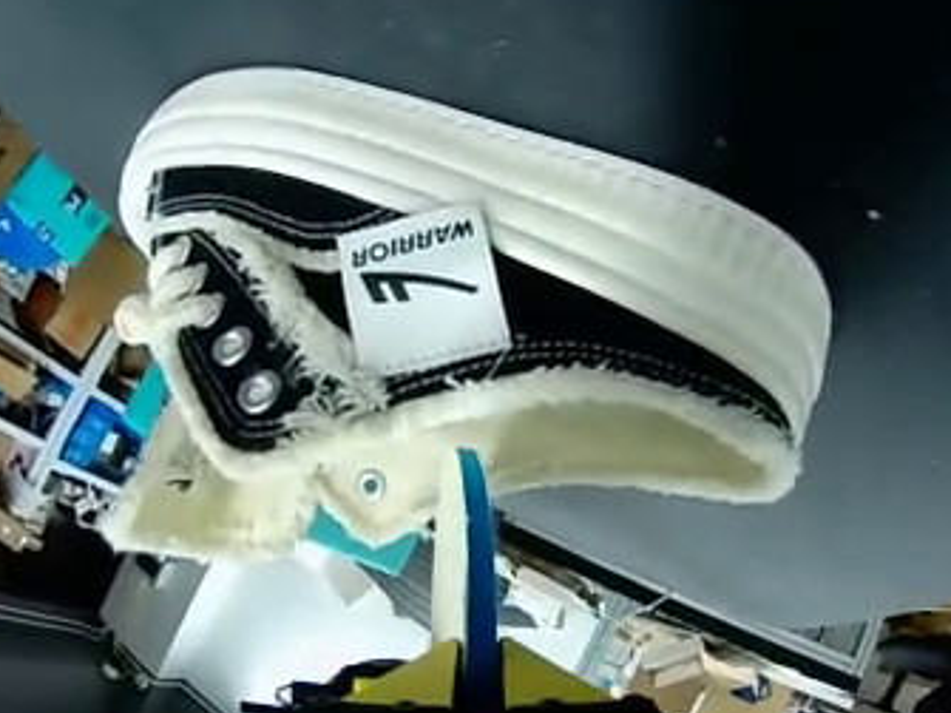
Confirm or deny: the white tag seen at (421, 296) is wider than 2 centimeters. yes
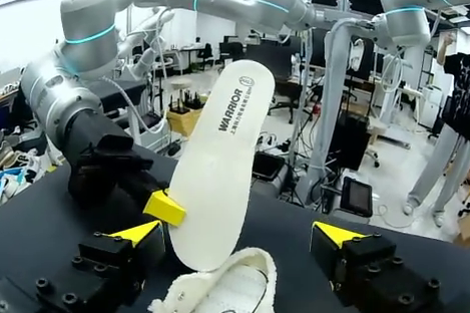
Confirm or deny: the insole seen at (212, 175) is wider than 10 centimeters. no
